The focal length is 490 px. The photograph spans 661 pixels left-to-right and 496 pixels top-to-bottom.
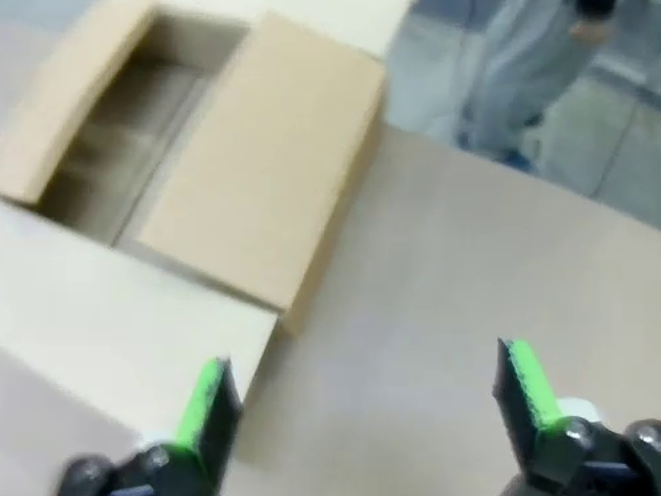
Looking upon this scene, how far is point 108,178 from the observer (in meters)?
0.526

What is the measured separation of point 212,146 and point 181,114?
221mm

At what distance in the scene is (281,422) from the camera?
400 millimetres

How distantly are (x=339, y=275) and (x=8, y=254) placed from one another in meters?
0.309

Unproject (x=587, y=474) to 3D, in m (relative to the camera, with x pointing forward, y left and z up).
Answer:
(0.086, -0.055, -0.048)

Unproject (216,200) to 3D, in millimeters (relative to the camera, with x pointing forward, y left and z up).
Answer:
(349, 84, 35)

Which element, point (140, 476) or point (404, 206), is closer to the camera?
point (140, 476)

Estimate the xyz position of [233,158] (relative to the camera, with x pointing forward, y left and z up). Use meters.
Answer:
(0.358, 0.073, 0.068)

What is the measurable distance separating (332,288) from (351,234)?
0.057 metres

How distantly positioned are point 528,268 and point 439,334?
0.104 m

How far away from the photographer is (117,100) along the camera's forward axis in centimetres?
56.1

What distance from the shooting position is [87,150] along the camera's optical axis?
542 millimetres

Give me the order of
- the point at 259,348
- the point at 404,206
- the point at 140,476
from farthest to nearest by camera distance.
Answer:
the point at 404,206, the point at 259,348, the point at 140,476

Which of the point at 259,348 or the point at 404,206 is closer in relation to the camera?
the point at 259,348

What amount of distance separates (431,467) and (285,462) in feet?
0.400

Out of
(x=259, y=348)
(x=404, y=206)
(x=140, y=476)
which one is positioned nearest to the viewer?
(x=140, y=476)

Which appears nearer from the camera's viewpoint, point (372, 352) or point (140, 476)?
point (140, 476)

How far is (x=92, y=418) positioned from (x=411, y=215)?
0.374m

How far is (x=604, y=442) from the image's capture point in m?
0.089

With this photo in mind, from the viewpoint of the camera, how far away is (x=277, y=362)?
423 millimetres

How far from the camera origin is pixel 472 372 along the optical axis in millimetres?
395

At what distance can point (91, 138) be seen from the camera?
54.8cm

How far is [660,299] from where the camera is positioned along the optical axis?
0.386 meters
